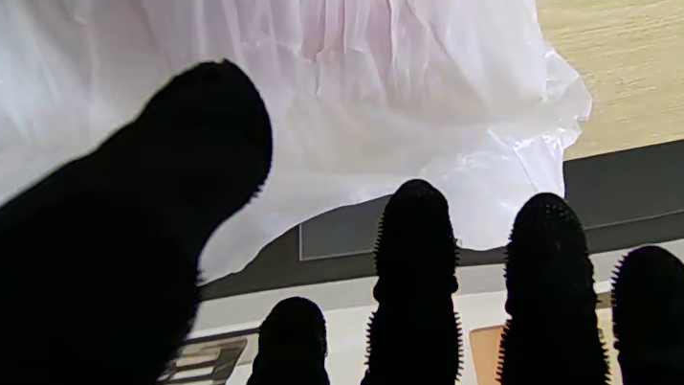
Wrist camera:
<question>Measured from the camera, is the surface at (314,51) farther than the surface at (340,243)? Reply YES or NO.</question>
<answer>NO.</answer>
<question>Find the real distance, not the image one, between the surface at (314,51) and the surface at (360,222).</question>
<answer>About 0.26 m.</answer>
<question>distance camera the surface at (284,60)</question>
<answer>About 0.21 m.</answer>
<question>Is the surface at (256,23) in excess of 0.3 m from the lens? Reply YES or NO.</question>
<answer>NO.</answer>
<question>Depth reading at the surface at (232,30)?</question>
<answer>About 0.20 m.</answer>
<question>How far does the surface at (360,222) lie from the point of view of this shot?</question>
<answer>About 0.45 m.</answer>
